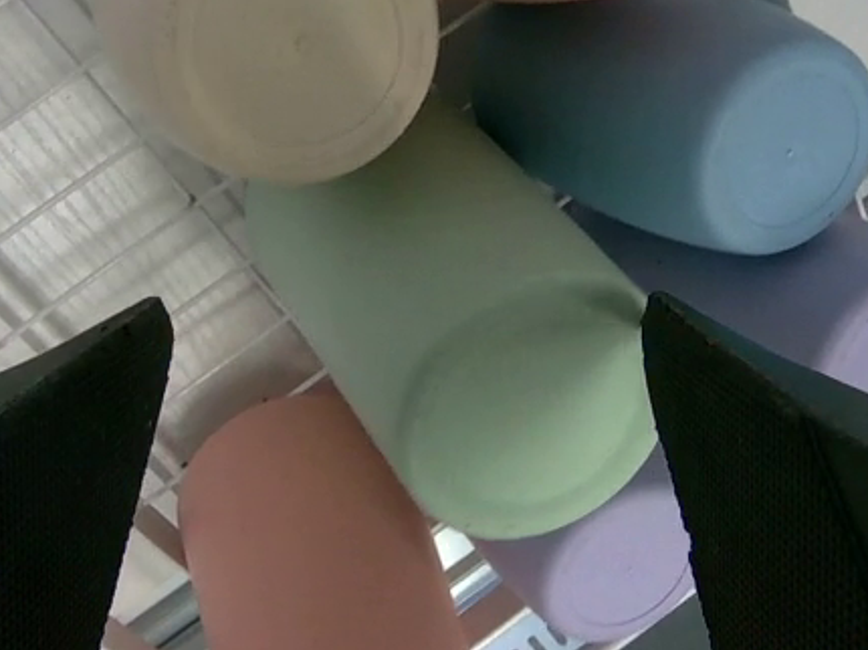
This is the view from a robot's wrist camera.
Input: If a tool must reach the pale green cup at pixel (459, 332) from the side not facing the blue cup at pixel (681, 110), is that left or right, from the camera's view?
Output: Left
Input: Moving a pointer rightward across the image, is the blue cup at pixel (681, 110) reached after the pale green cup at pixel (459, 332)?
Output: Yes
Input: If you crop this photo a little at a time from the bottom edge, which of the blue cup at pixel (681, 110) or the beige cup at pixel (267, 9) gets cut off first?
Output: The blue cup
Input: With scissors working down from the picture's top, which of the beige cup at pixel (267, 9) or the pale green cup at pixel (459, 332) do they reach first?
Output: The beige cup
Input: If this photo were cut into a left photo and a right photo, which one, right or left, would the beige cup at pixel (267, 9) mostly fit into?
Output: Left
Input: With y measured upward from the image's bottom edge, is the y of the blue cup at pixel (681, 110) less than the y of the pale green cup at pixel (459, 332)?
Output: No
